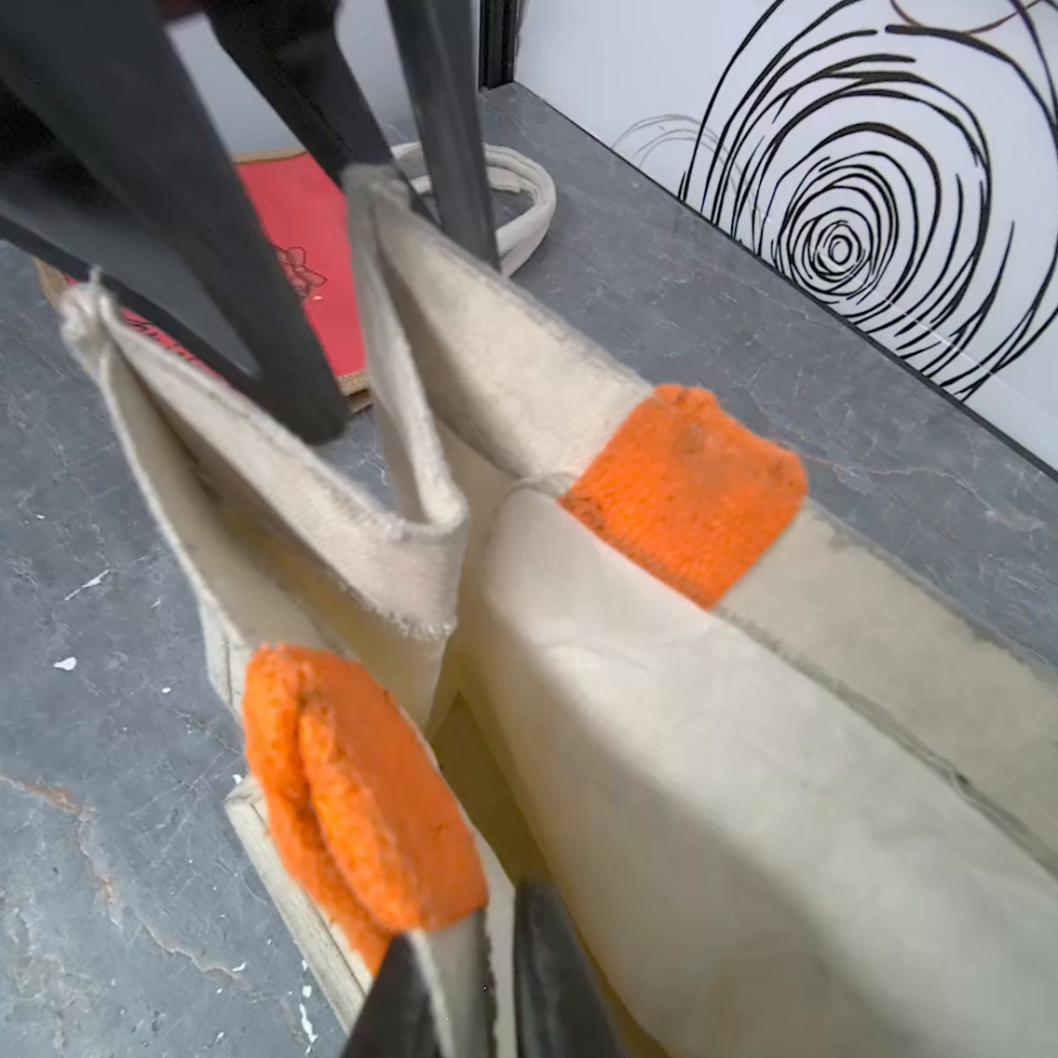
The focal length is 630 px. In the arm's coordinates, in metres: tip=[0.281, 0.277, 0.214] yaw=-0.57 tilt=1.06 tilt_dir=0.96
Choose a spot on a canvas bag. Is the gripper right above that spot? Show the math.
Canvas bag: pixel (734, 805)
Going straight down, the gripper lands at: (450, 977)
Offset right in the picture ≈ 0.060 m
Offset up in the picture ≈ 0.025 m
Picture right, in the arm's axes = (cos(yaw), sin(yaw)) = (cos(-0.57), sin(-0.57)) = (0.842, -0.540)
Picture up, in the arm's axes = (-sin(yaw), cos(yaw)) = (0.540, 0.842)
Move = offset right × picture right + offset up × picture up = 0.060 × (0.842, -0.540) + 0.025 × (0.540, 0.842) = (0.064, -0.011) m
New position = tip + move = (0.281, 0.277) + (0.064, -0.011) = (0.345, 0.266) m
Length of the move = √(0.064² + (-0.011)²) = 0.065 m
Lined up (within 0.02 m)? 0.065 ≥ 0.02, so no
